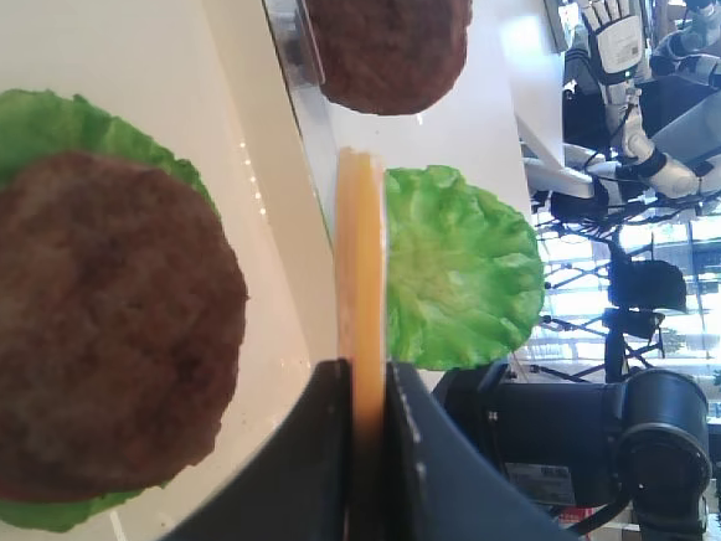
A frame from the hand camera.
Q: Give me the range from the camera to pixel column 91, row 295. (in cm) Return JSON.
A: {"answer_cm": 15.5}
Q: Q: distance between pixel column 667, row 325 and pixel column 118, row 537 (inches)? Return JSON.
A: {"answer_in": 171.5}
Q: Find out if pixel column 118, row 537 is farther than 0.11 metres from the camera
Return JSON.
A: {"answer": true}
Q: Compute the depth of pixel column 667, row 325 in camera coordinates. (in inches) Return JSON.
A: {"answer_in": 158.3}
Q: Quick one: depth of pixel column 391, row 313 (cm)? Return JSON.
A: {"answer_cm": 34.2}
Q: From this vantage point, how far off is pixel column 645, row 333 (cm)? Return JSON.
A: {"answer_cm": 350.4}
